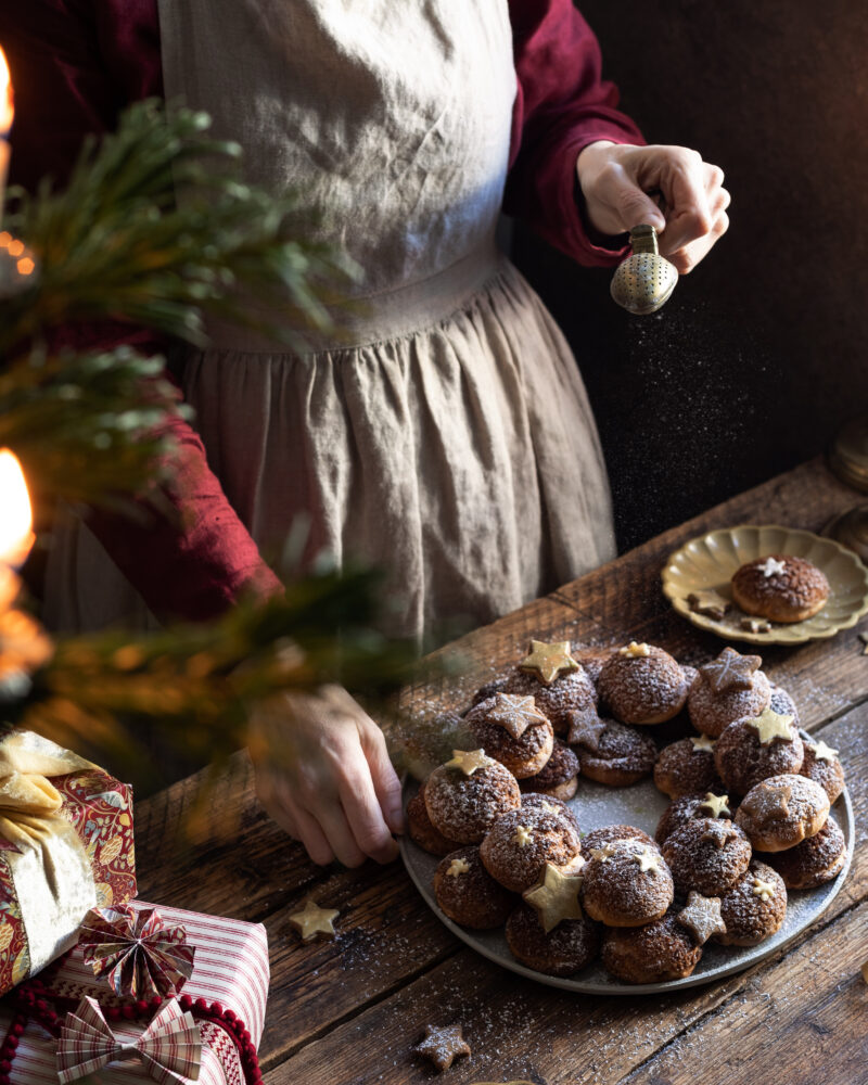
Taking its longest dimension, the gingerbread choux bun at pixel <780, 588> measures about 3.2 inches.
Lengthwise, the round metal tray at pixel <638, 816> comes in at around 10.7 inches.
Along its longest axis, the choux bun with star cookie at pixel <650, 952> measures 2.4 inches.
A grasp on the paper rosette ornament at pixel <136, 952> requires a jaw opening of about 2.7 inches.
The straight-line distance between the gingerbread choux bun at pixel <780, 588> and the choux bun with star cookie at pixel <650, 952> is 16.2 inches.
